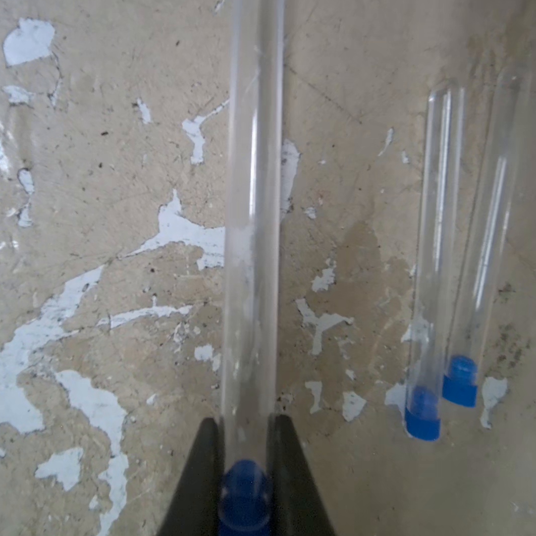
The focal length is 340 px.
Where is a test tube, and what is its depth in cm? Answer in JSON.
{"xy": [498, 169], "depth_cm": 17.9}
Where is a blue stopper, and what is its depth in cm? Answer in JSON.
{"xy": [461, 378], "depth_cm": 17.3}
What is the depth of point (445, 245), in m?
0.174
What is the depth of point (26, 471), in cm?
12.5
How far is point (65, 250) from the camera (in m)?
0.120
